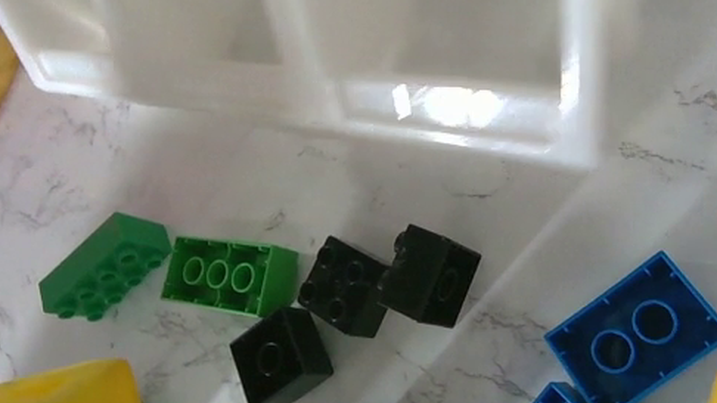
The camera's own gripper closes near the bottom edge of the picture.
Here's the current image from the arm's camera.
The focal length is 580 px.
How far is the green lego @ <127, 247> from the end of the gripper fingers? In centimeters, please. Answer: ~25.2 centimetres
Where does the blue lego @ <651, 326> sit laterally compared with the fingertips? In centimeters, please. Answer: 7.2 centimetres to the right
In the direction the gripper is pointing, how far off is the blue lego @ <651, 326>? In centimeters, please. Answer: ~7.7 centimetres
